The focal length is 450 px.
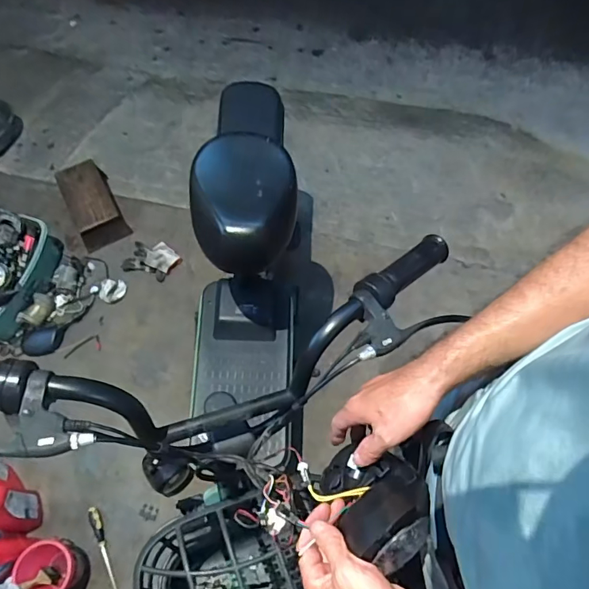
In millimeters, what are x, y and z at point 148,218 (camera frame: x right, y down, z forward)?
(-609, -309, 1946)

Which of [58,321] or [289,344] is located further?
[58,321]

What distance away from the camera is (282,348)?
4.160 ft

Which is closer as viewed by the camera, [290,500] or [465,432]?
[465,432]

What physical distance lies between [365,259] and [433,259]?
1.182 meters

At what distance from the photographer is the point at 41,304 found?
1671 mm

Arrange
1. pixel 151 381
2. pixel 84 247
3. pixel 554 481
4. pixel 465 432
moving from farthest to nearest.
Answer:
pixel 84 247, pixel 151 381, pixel 465 432, pixel 554 481

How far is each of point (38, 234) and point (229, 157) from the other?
44.18 inches

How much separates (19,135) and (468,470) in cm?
273.3

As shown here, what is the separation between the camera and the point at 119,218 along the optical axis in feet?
6.244

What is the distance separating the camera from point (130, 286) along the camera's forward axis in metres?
1.762

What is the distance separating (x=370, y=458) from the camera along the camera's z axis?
1.457 ft

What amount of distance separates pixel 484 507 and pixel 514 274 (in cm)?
156.0

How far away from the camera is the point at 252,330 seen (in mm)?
1270

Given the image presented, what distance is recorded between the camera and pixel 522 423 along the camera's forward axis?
0.958ft

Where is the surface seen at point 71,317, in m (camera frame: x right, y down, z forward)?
(-0.833, 0.090, 1.693)

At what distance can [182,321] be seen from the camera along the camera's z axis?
1.649 meters

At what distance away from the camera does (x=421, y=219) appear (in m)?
1.936

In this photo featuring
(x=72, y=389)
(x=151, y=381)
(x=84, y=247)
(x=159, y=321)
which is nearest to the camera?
(x=72, y=389)

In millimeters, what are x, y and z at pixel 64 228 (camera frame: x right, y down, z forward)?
(-984, -273, 1991)

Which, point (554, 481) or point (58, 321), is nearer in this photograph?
point (554, 481)

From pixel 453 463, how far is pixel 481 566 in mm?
76

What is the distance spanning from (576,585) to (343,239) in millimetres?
1692
